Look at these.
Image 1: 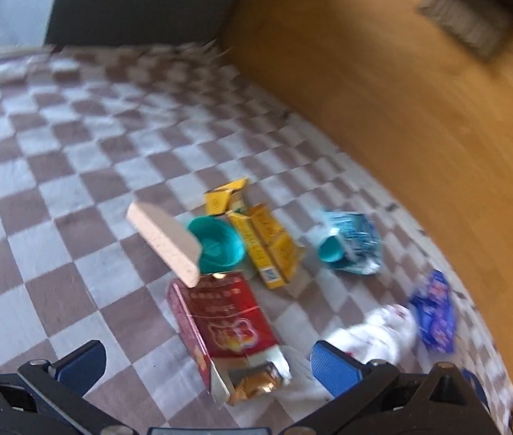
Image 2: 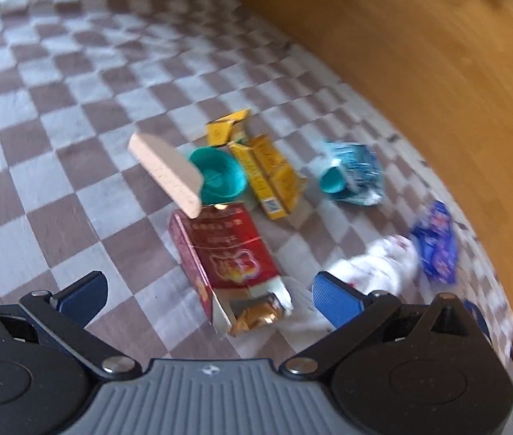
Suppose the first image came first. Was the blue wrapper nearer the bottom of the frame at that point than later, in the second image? Yes
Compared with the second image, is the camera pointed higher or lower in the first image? Higher
